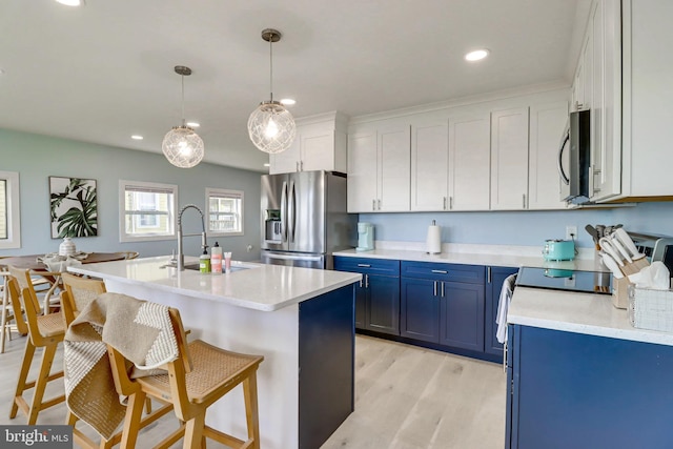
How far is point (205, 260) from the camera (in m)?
2.096
